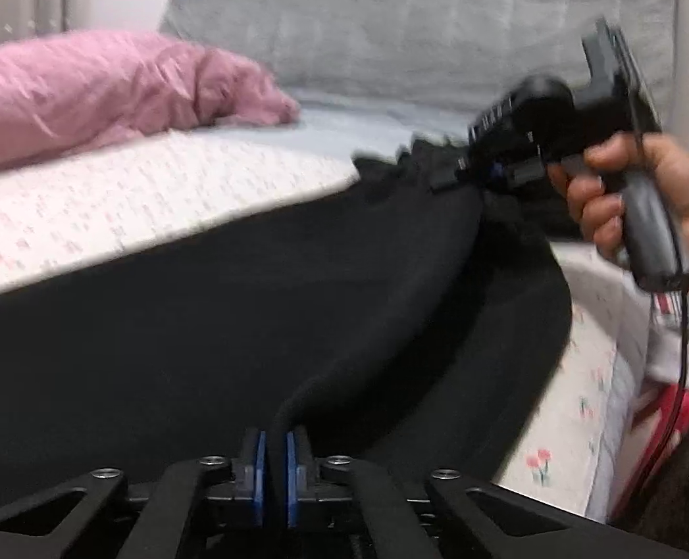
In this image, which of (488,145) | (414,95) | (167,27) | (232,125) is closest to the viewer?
(488,145)

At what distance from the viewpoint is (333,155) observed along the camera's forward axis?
0.734 m

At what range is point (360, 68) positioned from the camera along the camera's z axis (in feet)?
3.847

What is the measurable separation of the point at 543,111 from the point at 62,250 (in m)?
0.348

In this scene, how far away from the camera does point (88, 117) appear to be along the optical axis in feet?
2.288

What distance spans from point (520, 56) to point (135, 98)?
32.13 inches

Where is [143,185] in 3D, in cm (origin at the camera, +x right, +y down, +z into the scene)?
(-22.4, -11.0, 51.4)

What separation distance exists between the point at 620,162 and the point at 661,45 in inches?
36.36

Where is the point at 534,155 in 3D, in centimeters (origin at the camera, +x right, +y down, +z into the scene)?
(12.9, -8.4, 30.7)

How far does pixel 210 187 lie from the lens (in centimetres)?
51.8

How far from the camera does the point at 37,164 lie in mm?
629

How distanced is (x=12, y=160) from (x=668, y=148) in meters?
0.773

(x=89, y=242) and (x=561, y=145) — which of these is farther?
(x=89, y=242)

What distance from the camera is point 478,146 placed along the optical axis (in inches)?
12.61

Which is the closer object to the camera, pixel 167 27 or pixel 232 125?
pixel 232 125

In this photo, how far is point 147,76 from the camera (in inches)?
31.40

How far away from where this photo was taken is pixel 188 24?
148.0 cm

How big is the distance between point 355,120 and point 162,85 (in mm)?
473

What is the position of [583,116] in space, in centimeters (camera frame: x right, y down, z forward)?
(14.4, -9.8, 25.6)

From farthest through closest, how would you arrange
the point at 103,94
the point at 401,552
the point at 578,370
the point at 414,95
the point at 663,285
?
the point at 414,95
the point at 103,94
the point at 578,370
the point at 663,285
the point at 401,552

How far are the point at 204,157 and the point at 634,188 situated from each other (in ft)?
1.846

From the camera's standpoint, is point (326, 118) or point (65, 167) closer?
point (65, 167)

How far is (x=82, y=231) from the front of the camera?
1.219 ft
